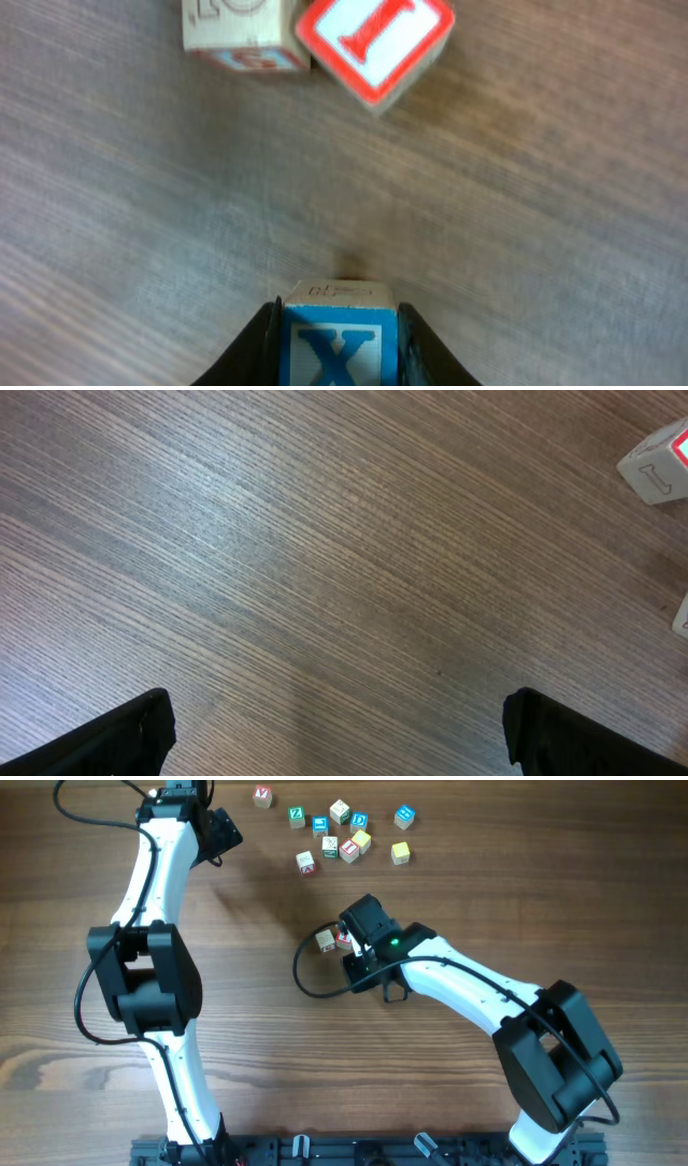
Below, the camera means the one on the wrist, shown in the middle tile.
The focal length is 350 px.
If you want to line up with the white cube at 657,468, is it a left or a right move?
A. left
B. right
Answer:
B.
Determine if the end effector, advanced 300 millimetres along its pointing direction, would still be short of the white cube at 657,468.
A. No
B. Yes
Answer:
A.
